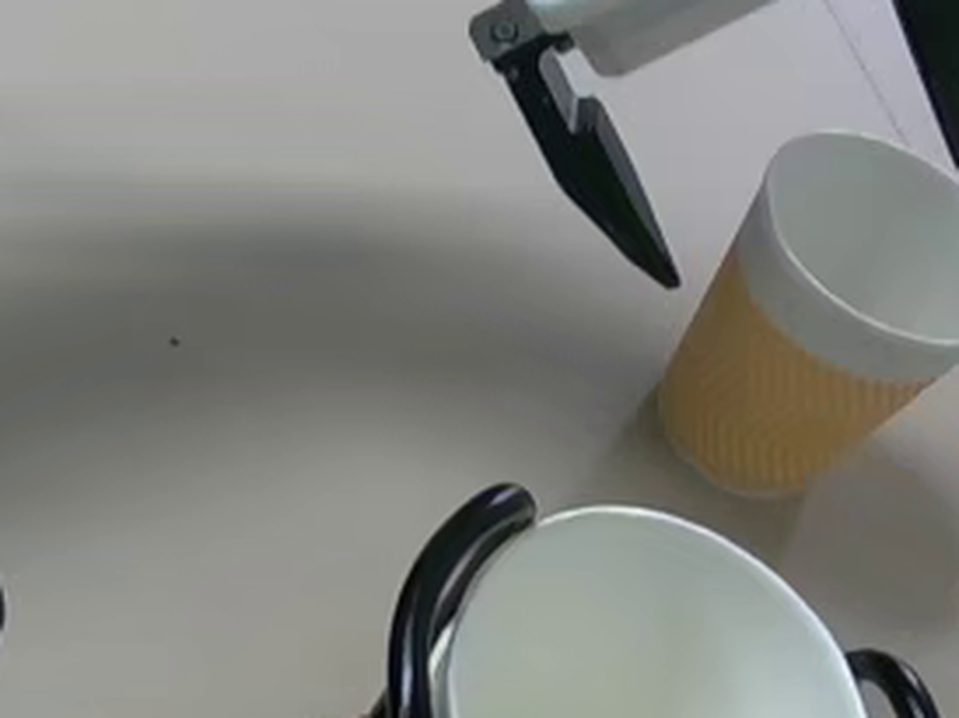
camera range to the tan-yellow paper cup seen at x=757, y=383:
14.5 in
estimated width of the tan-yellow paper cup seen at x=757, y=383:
2.4 in
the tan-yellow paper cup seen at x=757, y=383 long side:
3.9 in
